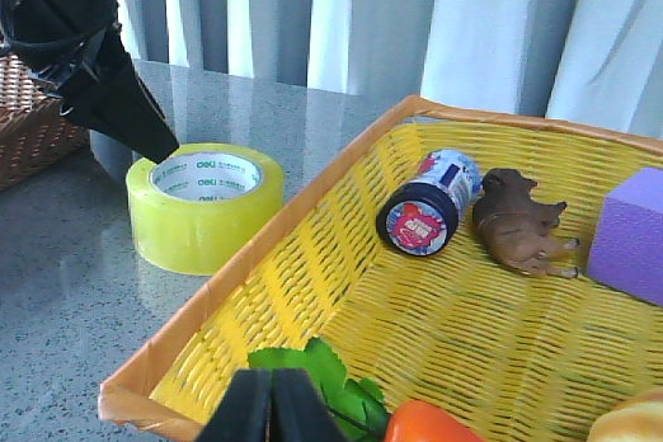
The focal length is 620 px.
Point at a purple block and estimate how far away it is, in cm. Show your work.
Position in the image: (635, 245)
Opposite edges: (633, 175), (633, 295)
Apparent span = 295 − 175 = 120 px
Physical span ≈ 7.3 cm
Distance = focal length × physical span ÷ apparent span = 620 × 7.3 ÷ 120 = 37.7 cm
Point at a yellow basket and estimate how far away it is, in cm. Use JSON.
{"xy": [525, 356], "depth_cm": 34.5}
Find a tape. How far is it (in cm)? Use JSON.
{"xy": [198, 203], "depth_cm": 40.2}
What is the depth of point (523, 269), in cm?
40.0
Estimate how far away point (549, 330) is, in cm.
36.2
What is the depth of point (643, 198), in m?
0.369
